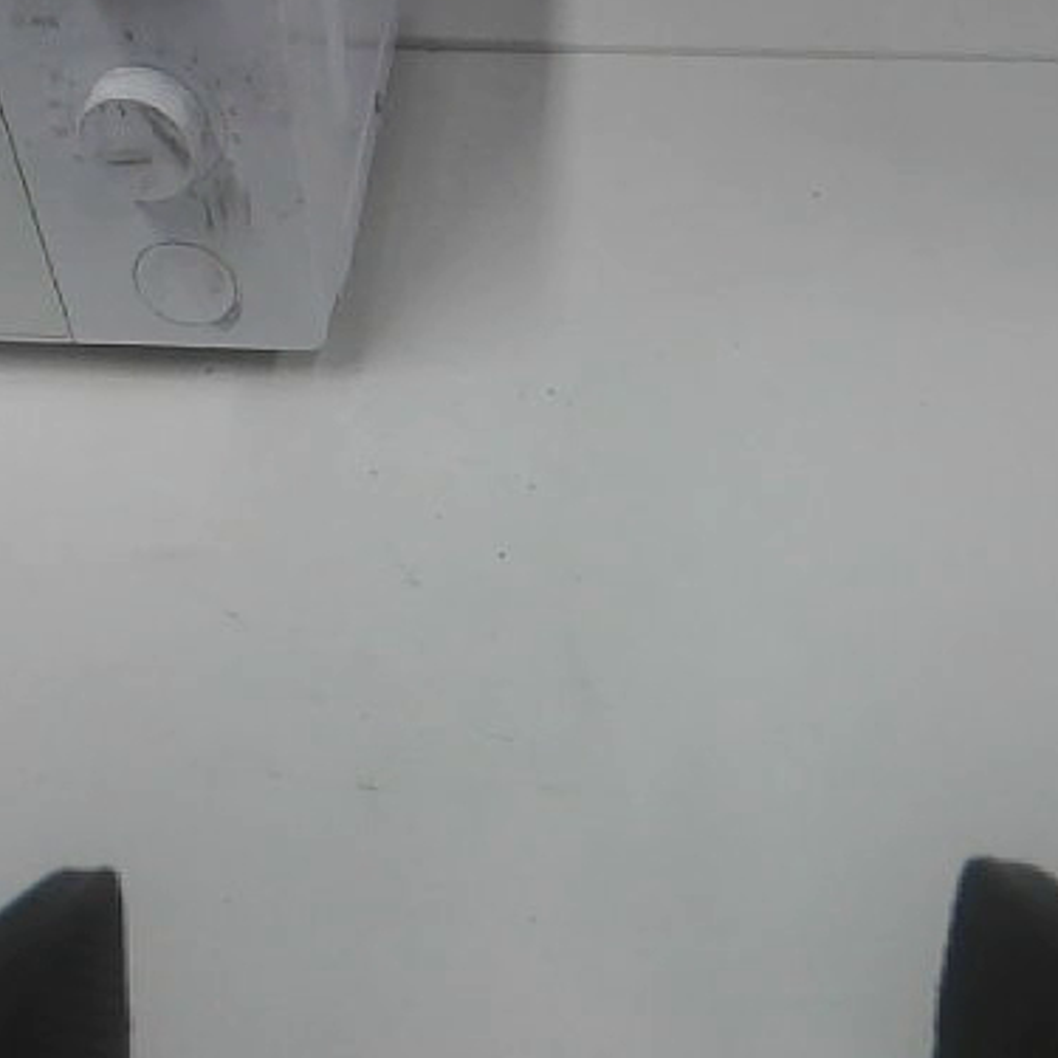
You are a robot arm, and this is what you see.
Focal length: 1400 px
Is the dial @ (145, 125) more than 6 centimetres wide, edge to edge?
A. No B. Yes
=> A
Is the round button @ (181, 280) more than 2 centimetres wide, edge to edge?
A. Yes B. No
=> A
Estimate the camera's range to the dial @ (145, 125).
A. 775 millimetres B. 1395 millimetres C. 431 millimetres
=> C
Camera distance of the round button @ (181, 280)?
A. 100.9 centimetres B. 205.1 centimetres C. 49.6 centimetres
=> C
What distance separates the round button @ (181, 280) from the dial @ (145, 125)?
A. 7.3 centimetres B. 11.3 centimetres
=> A
